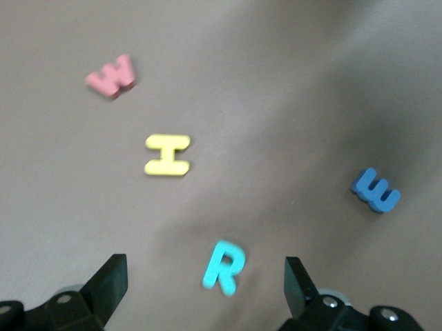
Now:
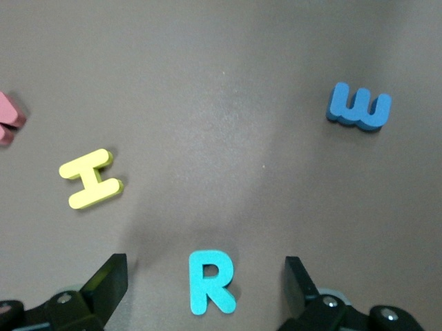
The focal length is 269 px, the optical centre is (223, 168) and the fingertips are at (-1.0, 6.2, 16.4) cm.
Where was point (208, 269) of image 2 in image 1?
[224, 257]
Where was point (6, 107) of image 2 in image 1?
[129, 72]
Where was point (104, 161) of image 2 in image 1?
[184, 147]
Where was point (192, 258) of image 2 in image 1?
[217, 245]
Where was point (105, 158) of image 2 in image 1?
[185, 145]
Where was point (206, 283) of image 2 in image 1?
[220, 267]
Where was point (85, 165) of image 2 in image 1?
[169, 143]
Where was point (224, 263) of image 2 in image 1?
[239, 258]
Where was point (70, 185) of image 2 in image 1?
[148, 151]
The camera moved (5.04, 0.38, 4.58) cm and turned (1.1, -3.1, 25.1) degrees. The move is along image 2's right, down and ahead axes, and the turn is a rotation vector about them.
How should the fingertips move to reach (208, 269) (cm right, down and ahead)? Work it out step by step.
In image 1: (224, 257)
Lens distortion: small
Corrected for the turn = (224, 257) rotated by (-1.1, 3.1, -25.1) degrees = (277, 251)
Parallax in x = 277 − 208 = 69 px
Pixels from centre = 277 − 223 = 54 px
Depth = (focal length × move right − pixels from centre × move ahead) / parallax = (269 × 5.04 − 54 × 4.58) / 69 = (1355.76 − 247.32) / 69 = 1108.44 / 69 = 16.1 cm
Right of the camera = (x − centre x) × depth / focal length = (208 − 223) × 16.1 / 269 = -0.9 cm
Down from the camera = (y − centre y) × depth / focal length = (269 − 168) × 16.1 / 269 = 6.0 cm
From the fingertips = (right, down, depth) − fingertips = (-0.9, 6.0, 16.1) − (-1.0, 6.2, 16.4) = (0.1, -0.2, -0.3) cm
Between the fingers? yes
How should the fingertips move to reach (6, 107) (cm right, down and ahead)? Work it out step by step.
In image 1: (129, 72)
Lens distortion: small
Corrected for the turn = (129, 72) rotated by (-1.1, 3.1, -25.1) degrees = (115, 124)
Parallax in x = 115 − 6 = 109 px
Pixels from centre = 115 − 223 = -108 px
Depth = (focal length × move right − pixels from centre × move ahead) / parallax = (269 × 5.04 − (-108) × 4.58) / 109 = (1355.76 − (-494.64)) / 109 = 1850.4 / 109 = 17.0 cm
Right of the camera ≈ -13.9 cm
Down from the camera ≈ -3.9 cm
From the fingertips = (right, down, depth) − fingertips = (-13.9, -3.9, 17.0) − (-1.0, 6.2, 16.4) = (-12.9, -10.1, 0.6) cm
Between the fingers? no
